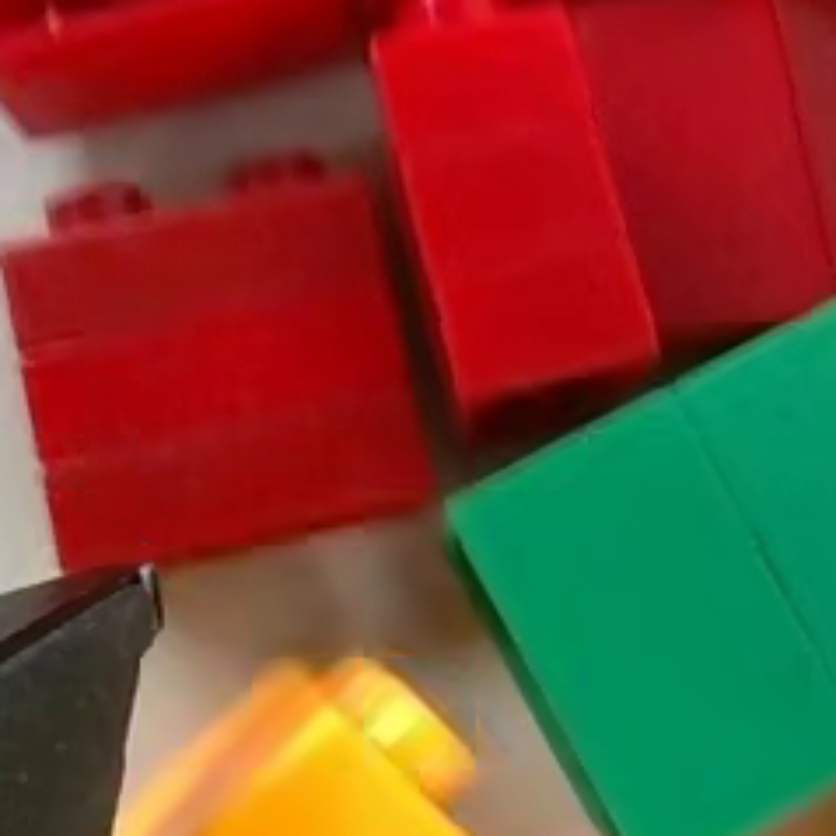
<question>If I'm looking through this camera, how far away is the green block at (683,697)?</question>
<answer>approximately 0.100 meters</answer>
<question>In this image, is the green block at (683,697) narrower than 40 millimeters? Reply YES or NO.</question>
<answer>YES</answer>
